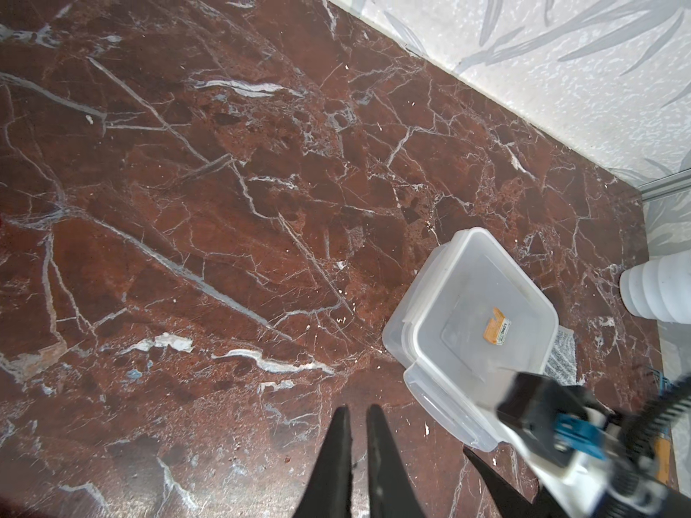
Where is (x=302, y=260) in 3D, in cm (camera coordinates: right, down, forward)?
(-4.8, 0.1, 33.9)

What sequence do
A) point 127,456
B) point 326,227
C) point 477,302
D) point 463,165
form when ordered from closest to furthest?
point 127,456 < point 477,302 < point 326,227 < point 463,165

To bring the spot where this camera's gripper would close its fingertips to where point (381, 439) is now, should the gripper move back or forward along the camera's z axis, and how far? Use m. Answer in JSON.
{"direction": "back", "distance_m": 0.018}

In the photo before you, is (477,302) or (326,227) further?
(326,227)

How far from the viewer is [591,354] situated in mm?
496

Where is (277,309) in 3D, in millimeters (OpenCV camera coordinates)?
(-72, 51, 319)

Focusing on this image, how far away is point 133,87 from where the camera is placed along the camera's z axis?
0.310 metres

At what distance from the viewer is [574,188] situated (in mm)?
572

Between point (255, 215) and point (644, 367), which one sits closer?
point (255, 215)

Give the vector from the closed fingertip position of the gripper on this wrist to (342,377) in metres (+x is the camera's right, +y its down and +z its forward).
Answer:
(-0.008, 0.076, 0.235)

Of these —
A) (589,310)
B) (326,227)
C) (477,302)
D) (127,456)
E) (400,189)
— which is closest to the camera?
(127,456)

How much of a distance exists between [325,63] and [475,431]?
0.465 m

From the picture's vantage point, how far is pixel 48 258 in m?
0.261

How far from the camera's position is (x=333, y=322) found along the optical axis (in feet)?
1.110

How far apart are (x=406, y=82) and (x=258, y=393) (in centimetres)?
45.7

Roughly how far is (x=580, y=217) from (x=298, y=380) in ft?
2.018

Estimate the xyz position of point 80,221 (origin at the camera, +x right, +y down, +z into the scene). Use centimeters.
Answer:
(-23.7, -3.2, 27.3)

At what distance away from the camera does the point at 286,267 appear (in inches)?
13.03

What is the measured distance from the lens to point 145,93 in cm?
31.4

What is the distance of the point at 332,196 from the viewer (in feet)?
1.209

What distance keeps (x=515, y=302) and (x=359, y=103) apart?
12.76 inches

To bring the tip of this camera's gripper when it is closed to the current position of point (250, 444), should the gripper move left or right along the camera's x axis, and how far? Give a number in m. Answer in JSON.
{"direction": "left", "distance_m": 0.097}

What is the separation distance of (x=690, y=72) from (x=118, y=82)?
82.9 cm

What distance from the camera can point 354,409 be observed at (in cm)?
32.8

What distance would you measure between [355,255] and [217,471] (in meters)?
0.245

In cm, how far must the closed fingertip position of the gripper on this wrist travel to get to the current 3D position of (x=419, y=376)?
21.1

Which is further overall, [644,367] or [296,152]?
[644,367]
